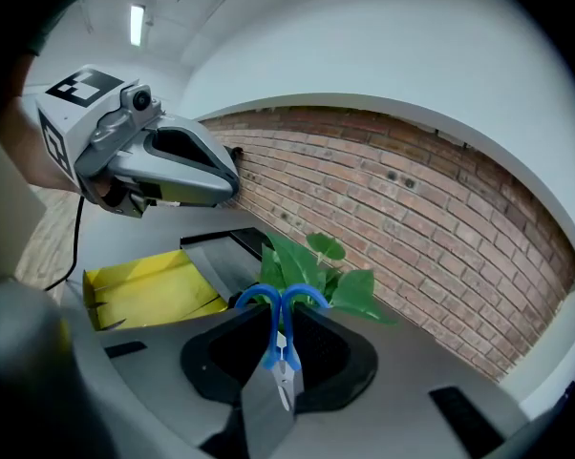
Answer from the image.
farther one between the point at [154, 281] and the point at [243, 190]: the point at [243, 190]
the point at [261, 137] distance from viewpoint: 79.5 cm
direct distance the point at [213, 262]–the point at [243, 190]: 72.6 cm
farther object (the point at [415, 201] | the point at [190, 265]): the point at [415, 201]
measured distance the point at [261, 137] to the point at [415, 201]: 84.7 cm
